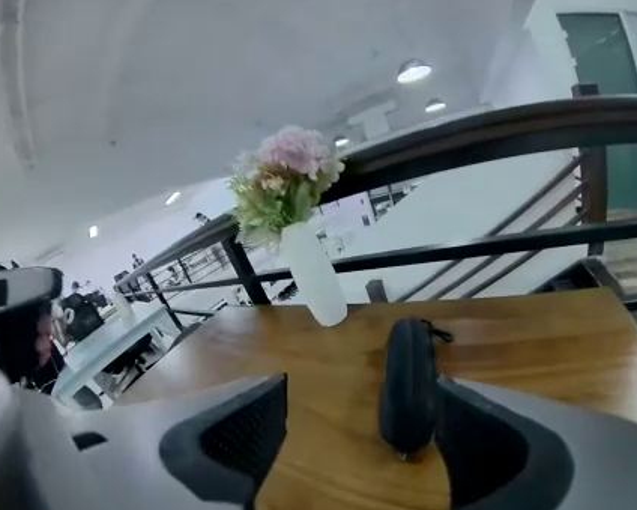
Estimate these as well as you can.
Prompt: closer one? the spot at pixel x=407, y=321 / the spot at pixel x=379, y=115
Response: Closer: the spot at pixel x=407, y=321

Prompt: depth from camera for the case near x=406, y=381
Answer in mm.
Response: It's roughly 176 mm from the lens.

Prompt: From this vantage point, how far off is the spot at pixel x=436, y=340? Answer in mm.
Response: Its depth is about 270 mm.

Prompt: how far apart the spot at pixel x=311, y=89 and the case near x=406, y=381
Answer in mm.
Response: That's roughly 5161 mm.

